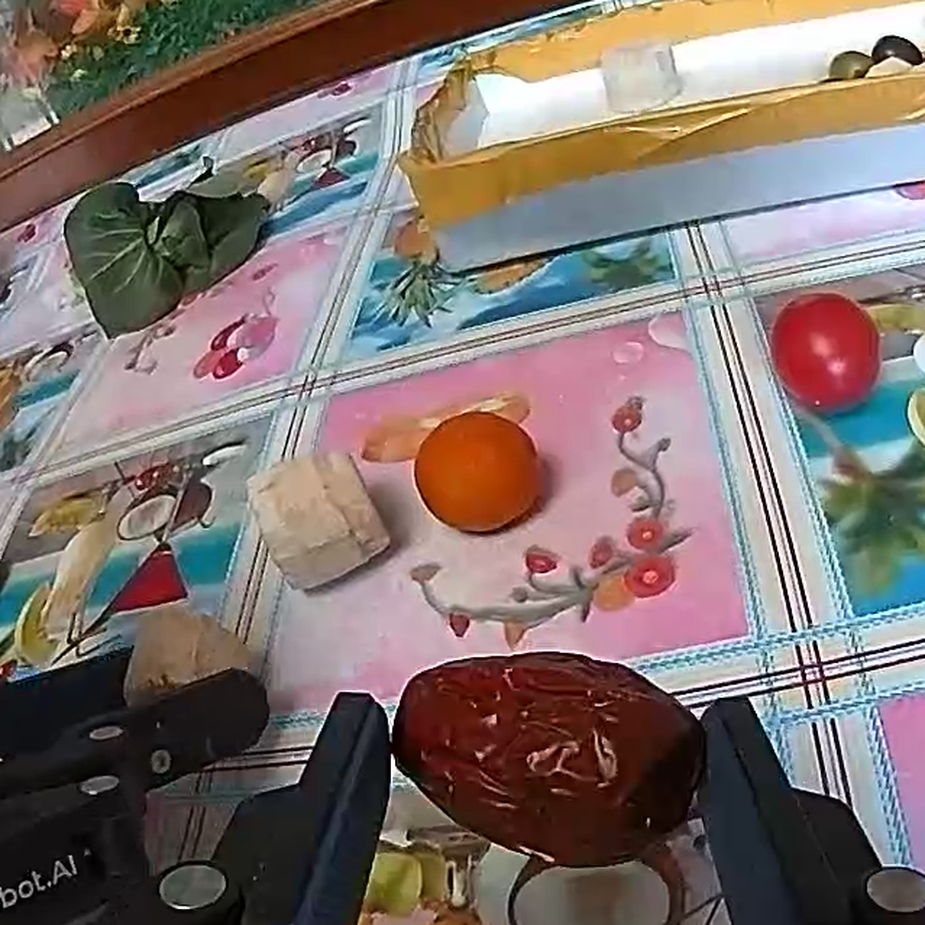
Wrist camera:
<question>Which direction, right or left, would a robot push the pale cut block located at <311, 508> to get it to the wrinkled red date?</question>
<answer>right</answer>
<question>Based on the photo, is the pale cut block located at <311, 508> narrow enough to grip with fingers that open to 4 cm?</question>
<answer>Yes.</answer>
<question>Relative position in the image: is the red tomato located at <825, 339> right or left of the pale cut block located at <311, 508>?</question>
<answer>right</answer>
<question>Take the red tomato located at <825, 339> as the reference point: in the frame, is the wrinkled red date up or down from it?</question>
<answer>down</answer>
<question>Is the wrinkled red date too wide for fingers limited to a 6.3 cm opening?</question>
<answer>No.</answer>
